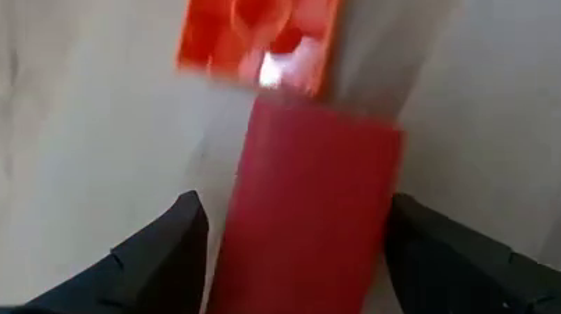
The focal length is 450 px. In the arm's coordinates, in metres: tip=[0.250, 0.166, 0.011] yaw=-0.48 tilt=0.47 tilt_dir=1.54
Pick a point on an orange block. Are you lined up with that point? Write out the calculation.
Orange block: at (258, 31)
Spot straight below the gripper: (293, 218)
Error right in the image ≈ -0.006 m
Error up in the image ≈ 0.041 m
Image right, in the arm's axes = (cos(yaw), sin(yaw)) = (cos(-0.48), sin(-0.48)) = (0.887, -0.462)
Image up, in the arm's axes = (-sin(yaw), cos(yaw)) = (0.462, 0.887)
Move = error right * image right + error up * image up = -0.006 * (0.887, -0.462) + 0.041 * (0.462, 0.887) = (0.014, 0.039) m
Goal = tip + move = (0.250, 0.166) + (0.014, 0.039) = (0.264, 0.205) m
Length of the move = sqrt(0.014^2 + 0.039^2) = 0.041 m
Lined up (within 0.02 m)? 0.041 >= 0.02, so no
